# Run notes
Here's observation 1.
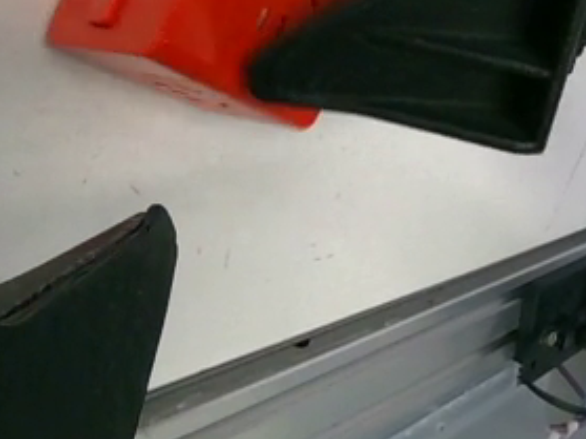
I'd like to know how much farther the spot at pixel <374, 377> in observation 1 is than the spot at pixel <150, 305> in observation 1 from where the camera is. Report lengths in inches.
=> Approximately 11 inches
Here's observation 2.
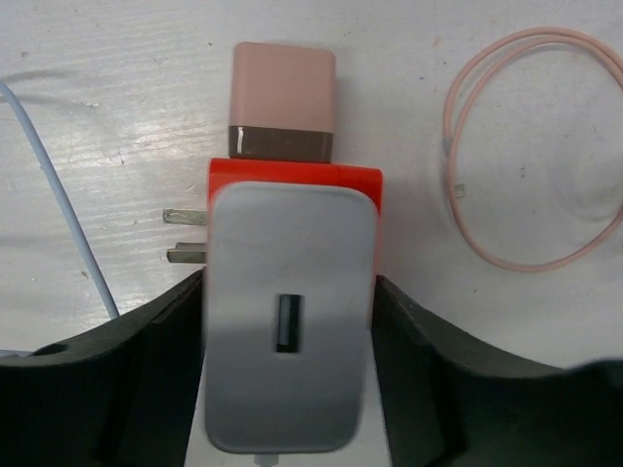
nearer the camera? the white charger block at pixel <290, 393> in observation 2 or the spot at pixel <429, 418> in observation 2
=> The spot at pixel <429, 418> in observation 2
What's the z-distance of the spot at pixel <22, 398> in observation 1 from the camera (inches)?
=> Approximately 4 inches
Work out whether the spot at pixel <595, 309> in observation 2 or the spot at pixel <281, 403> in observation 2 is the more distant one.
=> The spot at pixel <595, 309> in observation 2
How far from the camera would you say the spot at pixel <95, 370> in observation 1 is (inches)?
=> Approximately 5 inches
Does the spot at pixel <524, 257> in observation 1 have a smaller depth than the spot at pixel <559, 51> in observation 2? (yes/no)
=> No
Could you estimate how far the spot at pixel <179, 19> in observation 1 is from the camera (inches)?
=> Approximately 8 inches
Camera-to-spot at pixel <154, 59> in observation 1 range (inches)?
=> Approximately 8 inches
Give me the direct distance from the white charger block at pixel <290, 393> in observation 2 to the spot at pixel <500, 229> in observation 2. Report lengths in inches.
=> Approximately 6 inches
